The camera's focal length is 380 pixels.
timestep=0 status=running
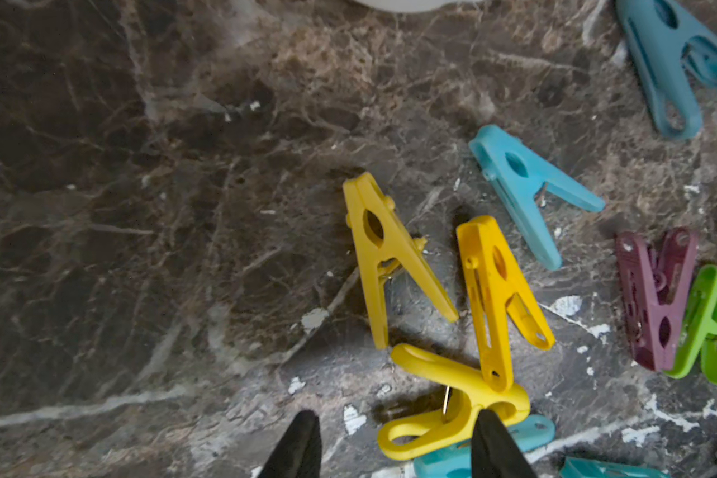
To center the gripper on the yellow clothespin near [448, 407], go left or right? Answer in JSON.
{"estimate": "right"}
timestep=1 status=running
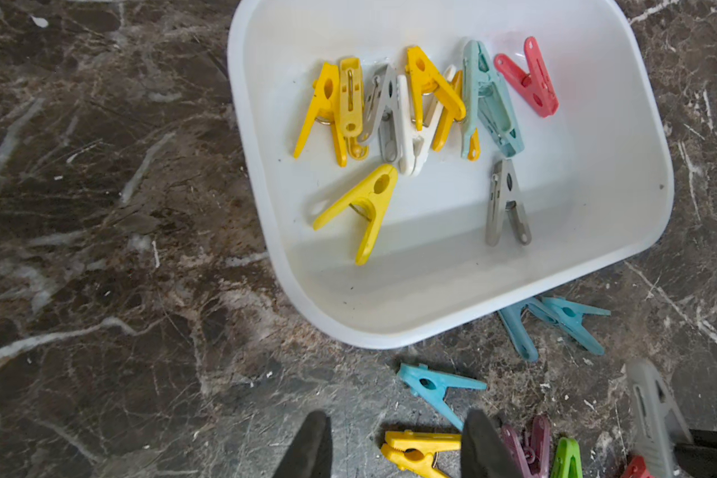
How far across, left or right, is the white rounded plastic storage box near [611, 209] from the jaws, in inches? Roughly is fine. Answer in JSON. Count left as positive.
{"left_in": -6}
